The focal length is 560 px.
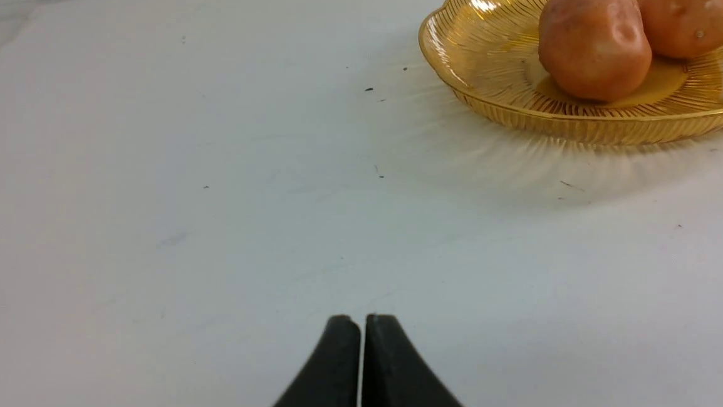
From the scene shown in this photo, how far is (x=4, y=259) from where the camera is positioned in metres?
0.332

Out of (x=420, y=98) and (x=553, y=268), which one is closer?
(x=553, y=268)

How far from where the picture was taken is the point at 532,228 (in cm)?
29.8

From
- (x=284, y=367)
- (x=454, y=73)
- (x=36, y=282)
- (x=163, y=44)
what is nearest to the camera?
(x=284, y=367)

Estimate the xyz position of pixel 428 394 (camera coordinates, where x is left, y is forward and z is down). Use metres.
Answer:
(-0.010, 0.084, 0.028)

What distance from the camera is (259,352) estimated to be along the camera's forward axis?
260mm

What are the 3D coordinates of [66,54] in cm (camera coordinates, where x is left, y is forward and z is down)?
(28.4, 54.5, -14.3)

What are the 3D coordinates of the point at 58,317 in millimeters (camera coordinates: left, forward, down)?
(158, 292, 60)

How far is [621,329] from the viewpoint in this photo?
9.65 inches

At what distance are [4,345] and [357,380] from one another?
0.263 metres

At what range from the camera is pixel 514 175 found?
13.02 inches

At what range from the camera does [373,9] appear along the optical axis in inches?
21.25

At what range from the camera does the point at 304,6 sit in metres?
0.567

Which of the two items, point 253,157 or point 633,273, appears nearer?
point 633,273

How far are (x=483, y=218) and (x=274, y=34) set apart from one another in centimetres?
31.0

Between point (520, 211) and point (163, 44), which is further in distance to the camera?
point (163, 44)

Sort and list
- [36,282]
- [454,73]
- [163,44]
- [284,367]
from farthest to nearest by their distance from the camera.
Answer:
[163,44] → [454,73] → [36,282] → [284,367]

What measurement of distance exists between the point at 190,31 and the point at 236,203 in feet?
0.929

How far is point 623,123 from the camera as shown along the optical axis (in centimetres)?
29.7

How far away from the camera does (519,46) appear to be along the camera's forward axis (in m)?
0.431

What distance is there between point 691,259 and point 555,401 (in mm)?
104

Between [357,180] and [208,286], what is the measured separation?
0.110 metres

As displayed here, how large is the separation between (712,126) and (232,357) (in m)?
0.273
